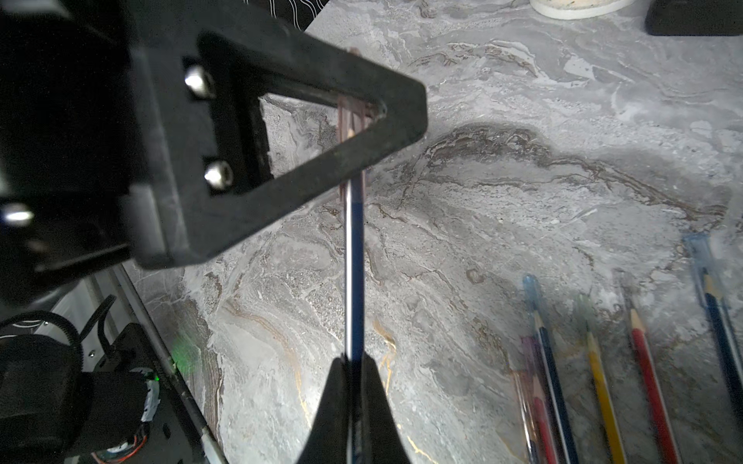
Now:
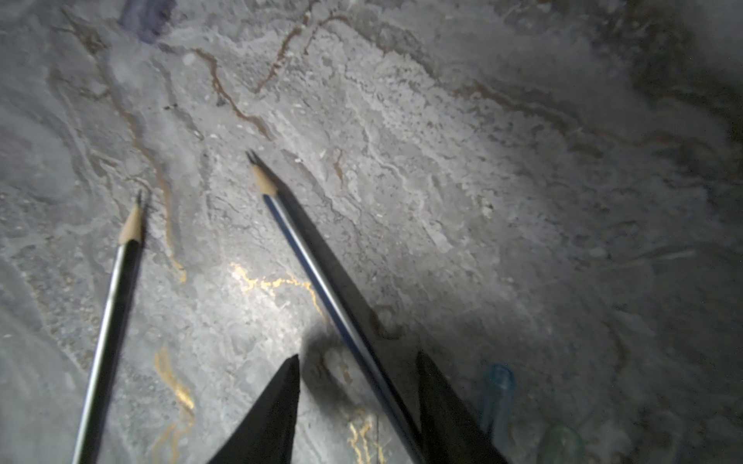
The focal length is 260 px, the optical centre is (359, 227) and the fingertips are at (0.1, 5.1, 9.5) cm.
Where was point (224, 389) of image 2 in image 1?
[407, 329]
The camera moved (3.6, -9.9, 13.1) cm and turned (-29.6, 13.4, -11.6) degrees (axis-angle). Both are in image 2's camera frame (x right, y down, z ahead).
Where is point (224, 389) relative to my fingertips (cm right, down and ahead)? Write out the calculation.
Same point in image 1: (407, 329)
Lens distortion: small
Without the rotation = (407, 329) rotated by (29.6, -13.4, 11.6) degrees = (337, 191)
Disparity in y = 191 - 389 = -198 px
Pixels from centre = 191 - 227 = -36 px
Depth = (focal length * move down - pixels from centre * move ahead) / disparity = (260 * (-9.9) - (-36) * 13.1) / (-198) = (-2574 - (-471.6)) / (-198) = -2102.4 / (-198) = 10.6 cm
Right of the camera ~ -5.5 cm
Down from the camera ~ 6.2 cm
Offset = (right, down, depth) - fingertips = (-5.5, 6.2, 10.6) - (0.1, 5.1, 9.5) = (-5.6, 1.1, 1.1) cm
Between the fingers? no
